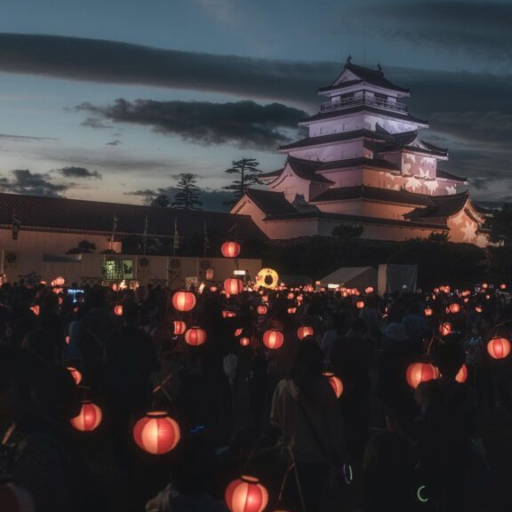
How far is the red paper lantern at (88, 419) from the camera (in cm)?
607.0
